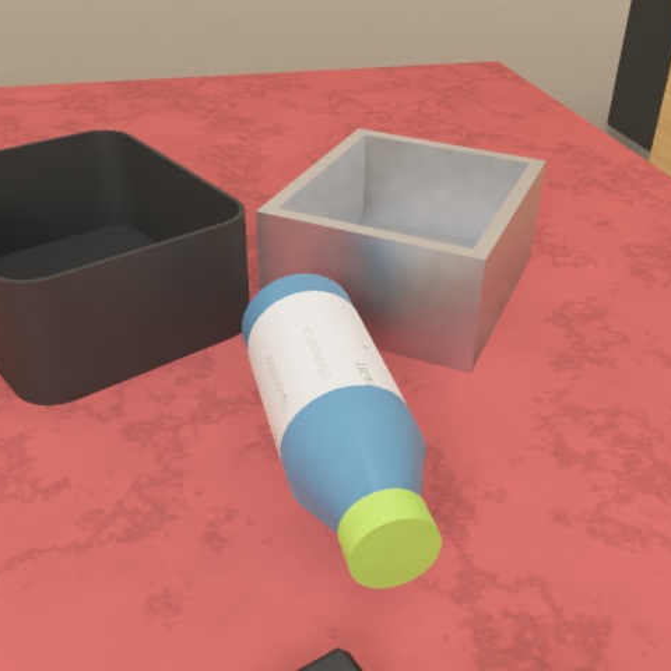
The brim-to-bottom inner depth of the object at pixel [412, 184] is 5.1cm.
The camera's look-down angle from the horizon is 34 degrees.
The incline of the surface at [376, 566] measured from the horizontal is 90 degrees.
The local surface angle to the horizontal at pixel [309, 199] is 90 degrees.
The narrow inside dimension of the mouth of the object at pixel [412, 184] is 9.3cm.
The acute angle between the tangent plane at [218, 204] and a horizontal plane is 90 degrees.
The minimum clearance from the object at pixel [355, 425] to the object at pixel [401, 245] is 1.4cm.
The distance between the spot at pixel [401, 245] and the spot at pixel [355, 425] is 11.2cm.
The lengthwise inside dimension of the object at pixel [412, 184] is 10.7cm.
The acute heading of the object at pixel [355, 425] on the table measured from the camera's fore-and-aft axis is 15 degrees.
